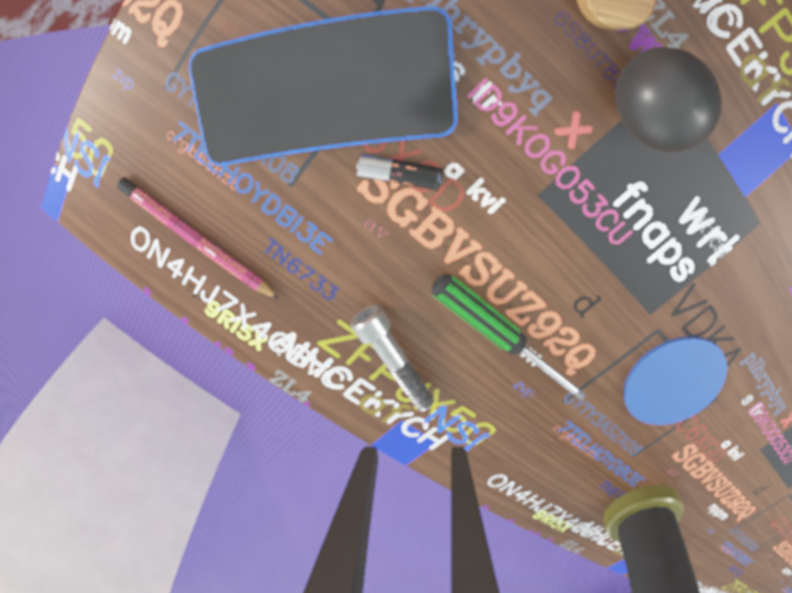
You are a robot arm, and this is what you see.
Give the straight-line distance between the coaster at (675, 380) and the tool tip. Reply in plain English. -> I estimate 12.8 inches.
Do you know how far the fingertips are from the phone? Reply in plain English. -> Distance is 8.8 inches.
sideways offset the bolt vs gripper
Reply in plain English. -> 1.4 inches to the left, more or less.
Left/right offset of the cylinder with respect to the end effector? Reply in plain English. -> Probably 3.8 inches to the right.
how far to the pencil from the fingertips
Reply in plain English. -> It's 10.5 inches.
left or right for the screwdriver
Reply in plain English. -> I'd say right.
